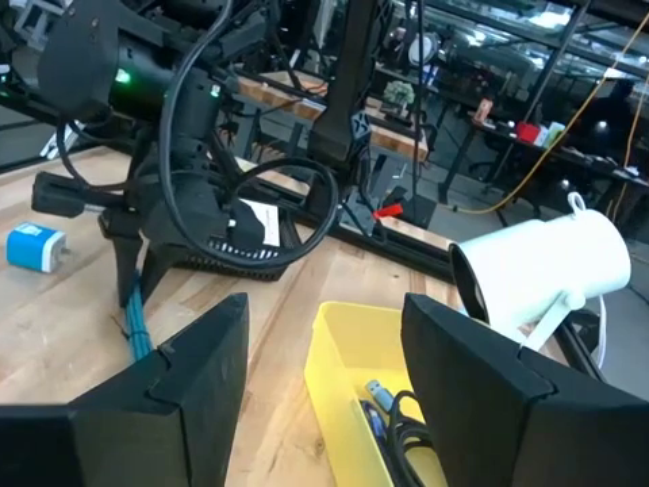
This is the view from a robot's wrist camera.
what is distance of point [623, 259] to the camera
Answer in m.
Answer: About 0.459 metres from the camera.
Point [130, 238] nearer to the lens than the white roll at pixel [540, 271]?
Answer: Yes.
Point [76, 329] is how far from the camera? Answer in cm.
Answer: Maybe 33.8 centimetres.
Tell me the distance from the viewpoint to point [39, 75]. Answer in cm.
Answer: Around 26.4 centimetres.
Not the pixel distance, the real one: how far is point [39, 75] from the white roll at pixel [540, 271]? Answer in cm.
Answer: About 46.0 centimetres apart.
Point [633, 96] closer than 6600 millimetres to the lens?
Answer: Yes.
